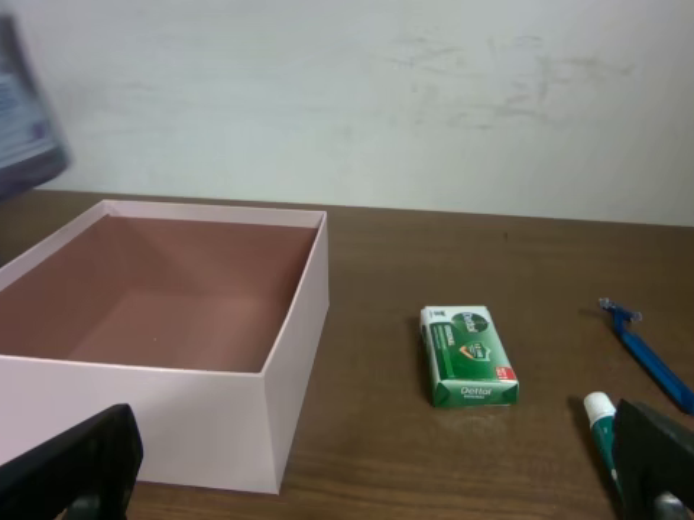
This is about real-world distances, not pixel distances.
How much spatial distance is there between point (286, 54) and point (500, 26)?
244 mm

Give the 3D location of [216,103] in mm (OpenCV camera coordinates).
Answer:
(-163, -197, 593)

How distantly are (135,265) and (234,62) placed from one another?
0.28 m

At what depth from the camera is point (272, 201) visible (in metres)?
0.65

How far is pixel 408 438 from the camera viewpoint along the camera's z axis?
300 millimetres

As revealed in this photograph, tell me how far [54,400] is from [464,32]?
50.8 cm

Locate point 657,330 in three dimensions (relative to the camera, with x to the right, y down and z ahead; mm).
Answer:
(271, 61, 396)

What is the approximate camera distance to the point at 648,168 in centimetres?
55.8

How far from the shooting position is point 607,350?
0.37 meters

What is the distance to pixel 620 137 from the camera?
0.55 m

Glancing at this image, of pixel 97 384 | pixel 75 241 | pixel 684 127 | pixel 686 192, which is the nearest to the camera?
pixel 97 384

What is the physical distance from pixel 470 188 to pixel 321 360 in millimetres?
343

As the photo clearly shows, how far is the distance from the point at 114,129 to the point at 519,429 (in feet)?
1.98

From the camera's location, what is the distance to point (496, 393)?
31.0 cm

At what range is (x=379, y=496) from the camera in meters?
0.27

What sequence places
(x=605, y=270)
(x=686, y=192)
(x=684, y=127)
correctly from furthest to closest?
(x=686, y=192) → (x=684, y=127) → (x=605, y=270)

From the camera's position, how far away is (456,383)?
1.012ft

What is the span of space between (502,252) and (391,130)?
0.661 feet

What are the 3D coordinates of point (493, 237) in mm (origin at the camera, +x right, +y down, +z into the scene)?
(176, -27, 555)

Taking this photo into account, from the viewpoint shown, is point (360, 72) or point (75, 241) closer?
point (75, 241)

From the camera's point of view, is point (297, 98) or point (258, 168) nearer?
point (297, 98)

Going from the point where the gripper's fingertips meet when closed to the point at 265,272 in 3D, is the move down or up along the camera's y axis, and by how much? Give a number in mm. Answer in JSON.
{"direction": "up", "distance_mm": 24}

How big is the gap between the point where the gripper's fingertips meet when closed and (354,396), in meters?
0.24

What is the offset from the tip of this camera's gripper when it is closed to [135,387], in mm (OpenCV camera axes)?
(-105, 27, 134)

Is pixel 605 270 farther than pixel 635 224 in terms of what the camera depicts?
No

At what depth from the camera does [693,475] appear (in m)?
0.06

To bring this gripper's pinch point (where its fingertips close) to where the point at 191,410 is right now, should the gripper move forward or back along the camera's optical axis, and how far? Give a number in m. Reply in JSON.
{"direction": "forward", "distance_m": 0.138}
